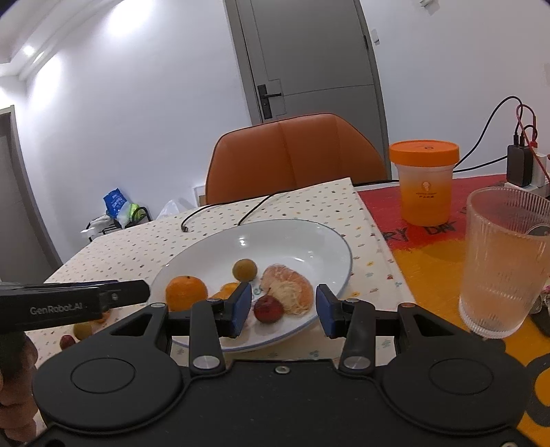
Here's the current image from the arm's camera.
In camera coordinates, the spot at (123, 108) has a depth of 1.526 m.
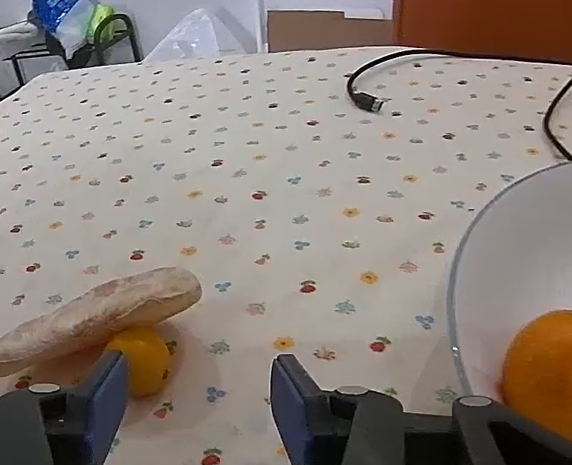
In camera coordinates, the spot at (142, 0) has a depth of 1.748 m.
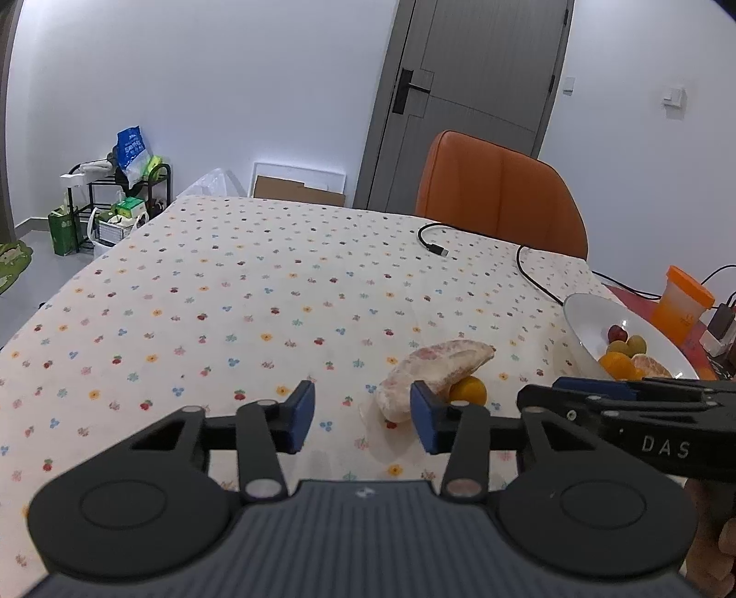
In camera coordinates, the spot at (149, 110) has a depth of 1.291 m.
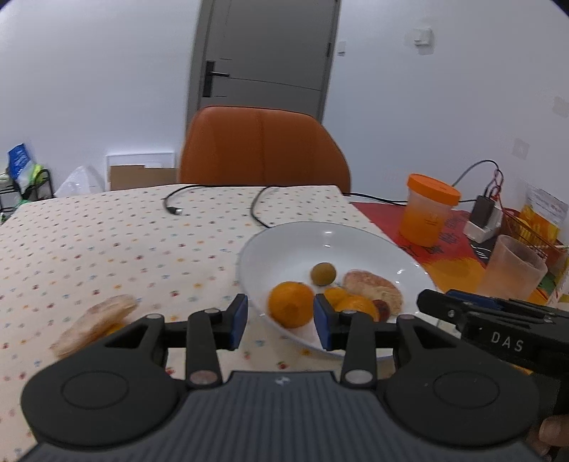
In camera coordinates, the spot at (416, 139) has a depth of 0.918 m.
